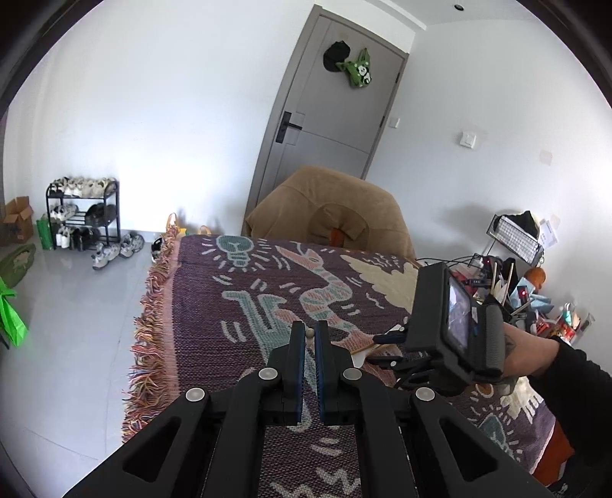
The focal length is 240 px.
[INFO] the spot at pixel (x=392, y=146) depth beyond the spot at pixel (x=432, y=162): 32.1 centimeters
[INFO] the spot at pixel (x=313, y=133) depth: 147.7 centimeters
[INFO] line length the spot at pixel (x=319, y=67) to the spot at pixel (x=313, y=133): 51.5 centimeters
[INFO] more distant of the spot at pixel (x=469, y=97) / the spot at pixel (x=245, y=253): the spot at pixel (x=469, y=97)
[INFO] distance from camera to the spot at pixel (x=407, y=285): 53.6 centimeters
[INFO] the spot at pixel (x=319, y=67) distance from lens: 117.9 centimeters
